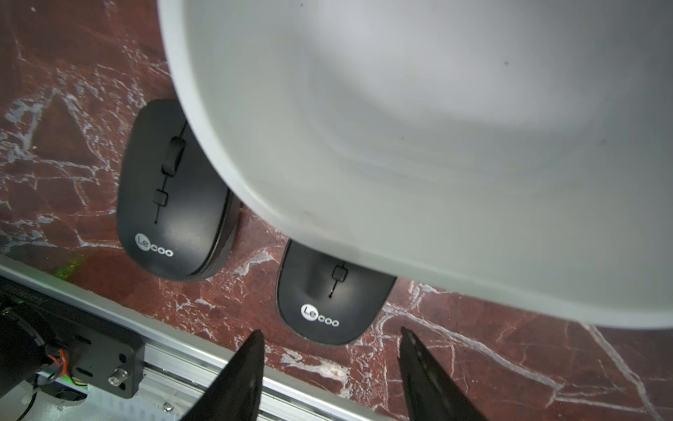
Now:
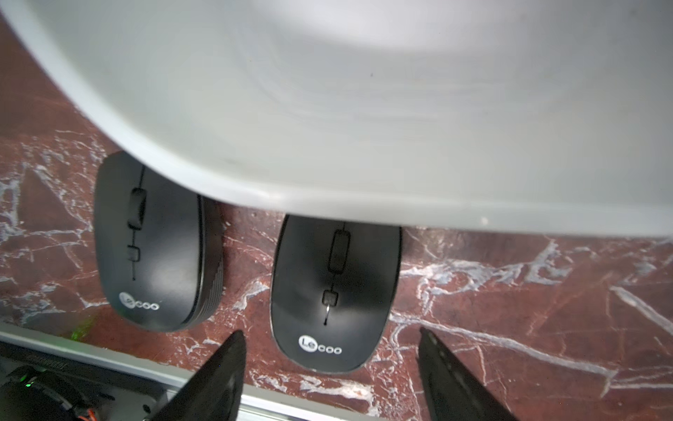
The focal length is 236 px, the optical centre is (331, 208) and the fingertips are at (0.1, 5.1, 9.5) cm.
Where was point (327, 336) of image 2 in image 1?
[329, 308]
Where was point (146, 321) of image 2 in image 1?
[150, 266]
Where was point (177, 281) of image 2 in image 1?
[196, 233]
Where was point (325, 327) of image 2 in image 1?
[329, 300]
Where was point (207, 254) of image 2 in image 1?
[228, 213]
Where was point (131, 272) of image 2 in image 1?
[155, 215]
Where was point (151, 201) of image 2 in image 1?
[187, 153]
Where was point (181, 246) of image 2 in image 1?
[208, 201]
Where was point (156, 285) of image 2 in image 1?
[176, 233]
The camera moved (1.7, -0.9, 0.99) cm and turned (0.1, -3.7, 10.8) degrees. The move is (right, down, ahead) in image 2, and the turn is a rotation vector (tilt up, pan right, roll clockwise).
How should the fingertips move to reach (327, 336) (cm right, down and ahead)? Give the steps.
Match in image 1: (329, 308)
Lens distortion: small
Corrected for the turn = (329, 308) rotated by (-0.1, 3.7, -10.8) degrees = (363, 306)
Shift in x = 363 - 327 = 36 px
Pixels from centre = 363 - 331 = 32 px
Depth = (focal length * move right - pixels from centre * move ahead) / shift = (236 * 1.7 - 32 * 0.99) / 36 = (401.2 - 31.68) / 36 = 369.52 / 36 = 10.3 cm
Right of the camera ≈ -0.2 cm
Down from the camera ≈ 5.2 cm
From the fingertips = (right, down, depth) - fingertips = (-0.2, 5.2, 10.3) - (0.1, 5.1, 9.5) = (-0.3, 0.1, 0.8) cm
Between the fingers? maybe
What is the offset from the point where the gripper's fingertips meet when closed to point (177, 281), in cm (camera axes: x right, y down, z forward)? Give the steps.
Match in image 1: (196, 233)
Lens distortion: small
Corrected for the turn = (196, 233) rotated by (-0.1, 3.7, -10.8) degrees = (222, 255)
Shift in x = 222 - 177 = 45 px
Pixels from centre = 222 - 331 = -109 px
Depth = (focal length * move right - pixels from centre * move ahead) / shift = (236 * 1.7 - (-109) * 0.99) / 45 = (401.2 - (-107.91)) / 45 = 509.11 / 45 = 11.3 cm
Right of the camera ≈ -7.4 cm
Down from the camera ≈ 3.2 cm
From the fingertips = (right, down, depth) - fingertips = (-7.4, 3.2, 11.3) - (0.1, 5.1, 9.5) = (-7.5, -1.9, 1.8) cm
Between the fingers? no
